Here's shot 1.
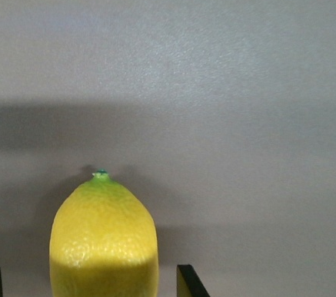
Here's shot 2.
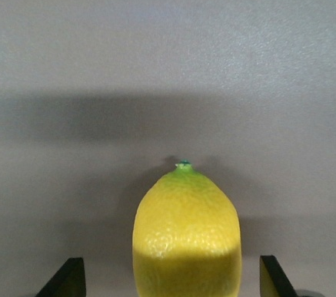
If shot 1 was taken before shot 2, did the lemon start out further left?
yes

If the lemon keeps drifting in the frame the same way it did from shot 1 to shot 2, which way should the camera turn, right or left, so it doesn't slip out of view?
right

